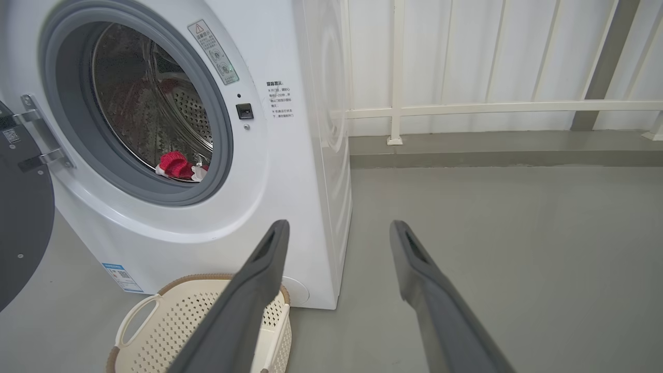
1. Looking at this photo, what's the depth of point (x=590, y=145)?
42.0 inches
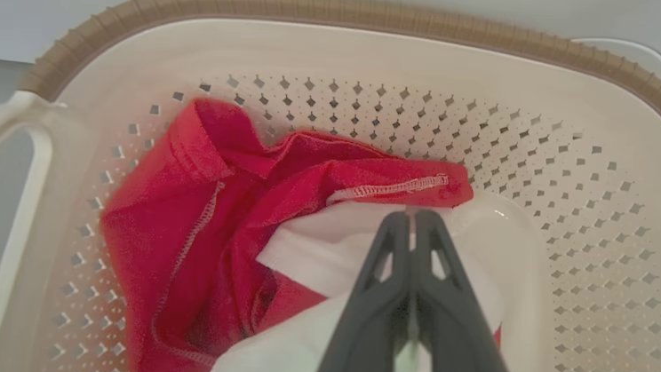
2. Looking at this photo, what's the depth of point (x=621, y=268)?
7.2 inches
